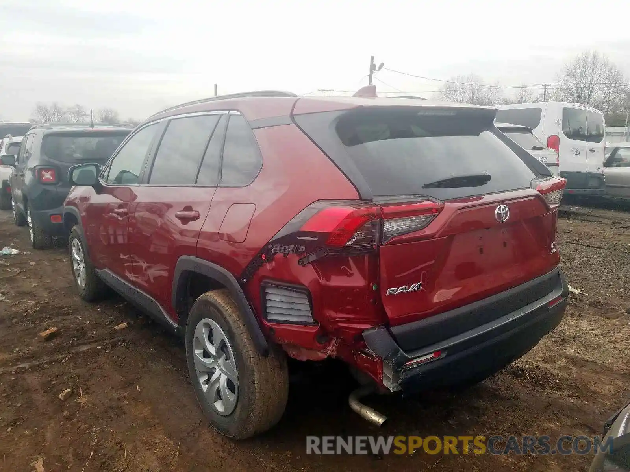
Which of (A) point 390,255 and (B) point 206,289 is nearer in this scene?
(A) point 390,255

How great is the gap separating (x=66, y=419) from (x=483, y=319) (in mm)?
2427

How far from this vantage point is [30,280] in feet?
18.3

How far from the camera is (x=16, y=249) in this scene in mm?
7047

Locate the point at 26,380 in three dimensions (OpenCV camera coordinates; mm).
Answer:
(-1977, 991, 3270)

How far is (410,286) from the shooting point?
201cm

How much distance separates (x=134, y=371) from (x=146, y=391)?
322 mm

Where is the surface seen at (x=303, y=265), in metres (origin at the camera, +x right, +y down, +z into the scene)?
(-0.05, 0.13, 2.02)

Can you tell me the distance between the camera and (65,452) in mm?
2531

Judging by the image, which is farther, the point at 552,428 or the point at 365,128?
the point at 552,428

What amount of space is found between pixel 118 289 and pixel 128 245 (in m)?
0.55

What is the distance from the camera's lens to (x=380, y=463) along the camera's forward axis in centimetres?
244

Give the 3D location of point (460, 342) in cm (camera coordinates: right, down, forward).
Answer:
(64, 47, 211)

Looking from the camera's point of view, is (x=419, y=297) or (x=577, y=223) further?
(x=577, y=223)

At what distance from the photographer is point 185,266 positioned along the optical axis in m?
2.75

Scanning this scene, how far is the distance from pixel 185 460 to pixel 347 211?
1588mm

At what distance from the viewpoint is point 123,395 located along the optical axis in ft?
10.1

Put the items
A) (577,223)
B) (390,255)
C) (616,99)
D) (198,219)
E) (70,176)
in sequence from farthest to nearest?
(616,99) > (577,223) > (70,176) > (198,219) > (390,255)

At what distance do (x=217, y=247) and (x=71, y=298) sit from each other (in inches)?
127

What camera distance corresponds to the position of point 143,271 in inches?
131

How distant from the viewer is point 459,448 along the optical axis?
8.28ft

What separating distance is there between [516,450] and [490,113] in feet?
6.02

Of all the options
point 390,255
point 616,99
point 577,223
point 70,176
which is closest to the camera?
point 390,255
